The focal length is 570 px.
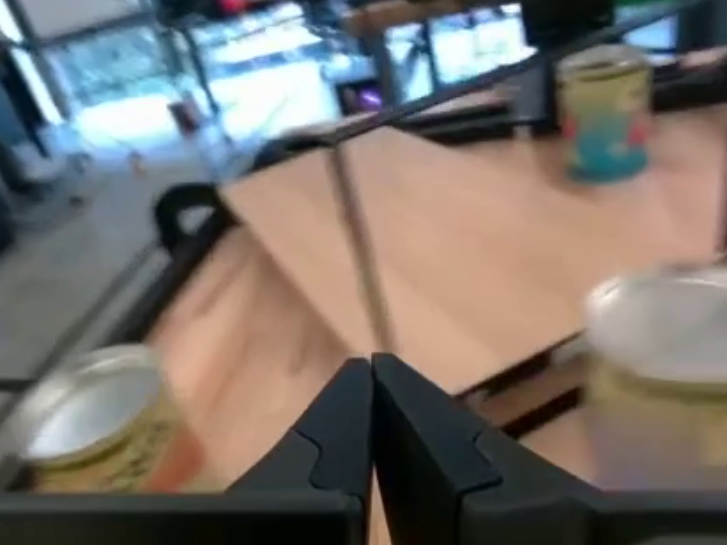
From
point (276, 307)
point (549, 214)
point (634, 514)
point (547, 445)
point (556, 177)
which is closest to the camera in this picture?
point (634, 514)

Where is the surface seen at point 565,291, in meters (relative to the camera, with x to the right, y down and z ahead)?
(0.107, 0.010, 0.318)

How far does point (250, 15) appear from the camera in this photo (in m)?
3.601

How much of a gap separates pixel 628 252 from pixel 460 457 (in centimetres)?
30.4

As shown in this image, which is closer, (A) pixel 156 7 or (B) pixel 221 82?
(A) pixel 156 7

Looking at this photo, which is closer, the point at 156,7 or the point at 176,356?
the point at 176,356

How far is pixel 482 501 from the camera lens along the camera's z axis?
5.7 cm

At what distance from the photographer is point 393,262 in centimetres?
38.4

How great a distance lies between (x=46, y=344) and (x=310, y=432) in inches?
93.04

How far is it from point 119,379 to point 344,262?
0.619 feet

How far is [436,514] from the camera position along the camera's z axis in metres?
0.067

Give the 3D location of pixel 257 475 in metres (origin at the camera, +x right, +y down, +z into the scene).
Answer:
(-0.012, 0.022, 0.062)

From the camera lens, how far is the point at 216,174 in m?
3.317

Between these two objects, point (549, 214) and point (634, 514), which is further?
point (549, 214)

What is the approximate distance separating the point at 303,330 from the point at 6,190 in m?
3.654

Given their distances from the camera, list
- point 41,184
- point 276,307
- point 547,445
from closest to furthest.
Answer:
point 547,445 → point 276,307 → point 41,184

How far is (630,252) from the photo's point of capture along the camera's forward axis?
1.103 feet

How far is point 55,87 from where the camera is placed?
4.137 metres

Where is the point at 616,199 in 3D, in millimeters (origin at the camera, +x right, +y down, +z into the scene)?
(203, -59, 483)

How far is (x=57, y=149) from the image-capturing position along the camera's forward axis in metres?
3.997

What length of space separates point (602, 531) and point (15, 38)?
492.8 cm

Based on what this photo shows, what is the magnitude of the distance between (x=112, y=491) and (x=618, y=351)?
0.204 meters

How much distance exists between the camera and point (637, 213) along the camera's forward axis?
45.7 centimetres
